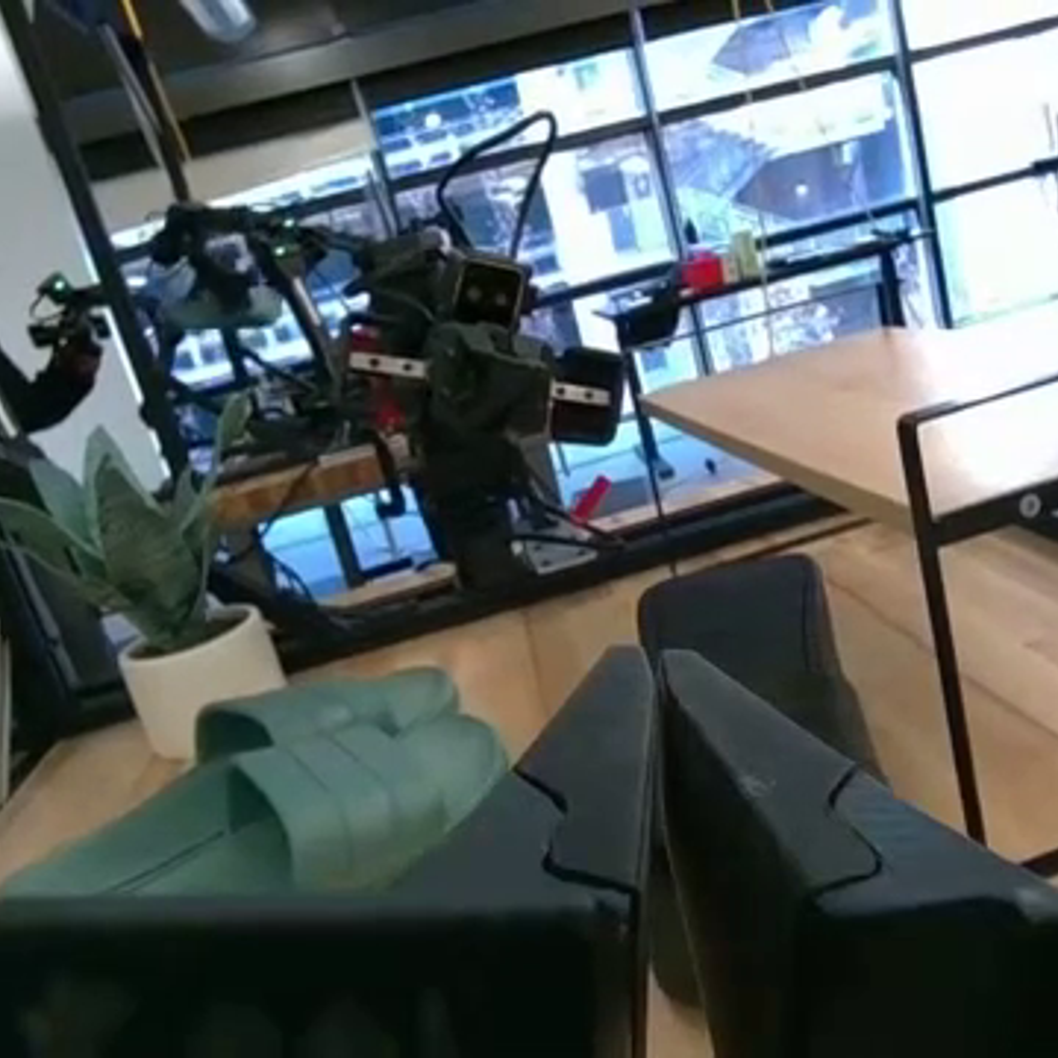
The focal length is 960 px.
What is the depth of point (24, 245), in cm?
343.0
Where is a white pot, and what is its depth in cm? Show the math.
Location: (218, 671)
Opposite edges: (139, 710), (274, 654)
Span in the image = sqrt((274 - 139)^2 + (710 - 654)^2) = 146 px
Real span: about 9.5 cm
Distance = focal length * real span / span in the image = 960 * 9.5 / 146 = 62.5 cm
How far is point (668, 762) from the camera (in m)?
0.09
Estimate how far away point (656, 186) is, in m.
4.66
